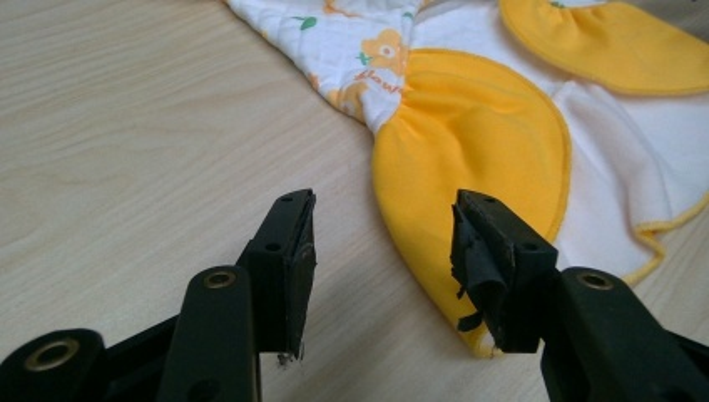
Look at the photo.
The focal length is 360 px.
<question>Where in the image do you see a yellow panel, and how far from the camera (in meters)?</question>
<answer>(469,143), 0.150 m</answer>
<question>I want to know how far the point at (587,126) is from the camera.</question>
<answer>Approx. 0.170 m</answer>
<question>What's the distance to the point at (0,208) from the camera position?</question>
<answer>Approx. 0.127 m</answer>
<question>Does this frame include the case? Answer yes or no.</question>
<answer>No</answer>
